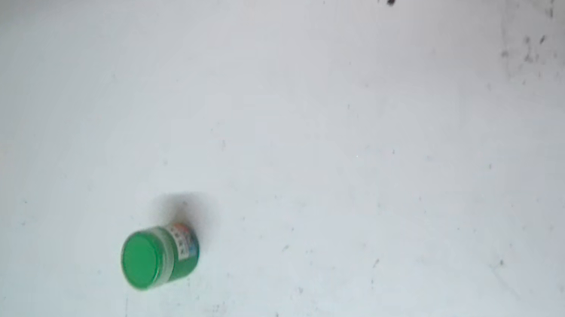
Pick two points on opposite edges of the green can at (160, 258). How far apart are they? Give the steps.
Actual size ≈ 3.1 cm
Edge pixels: (152, 228), (167, 281)
Apparent size = √((167 − 152)² + (281 − 228)²) = 55 px
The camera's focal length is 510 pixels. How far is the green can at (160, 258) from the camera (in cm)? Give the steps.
Distance = focal length × actual size ÷ apparent size = 510 × 3.1 ÷ 55 = 28.7 cm
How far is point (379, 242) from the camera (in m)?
0.267
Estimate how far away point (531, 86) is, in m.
0.237
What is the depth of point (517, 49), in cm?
24.0
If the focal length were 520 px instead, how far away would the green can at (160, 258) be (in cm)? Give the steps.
Distance = focal length × actual size ÷ apparent size = 520 × 3.1 ÷ 55 = 29.3 cm
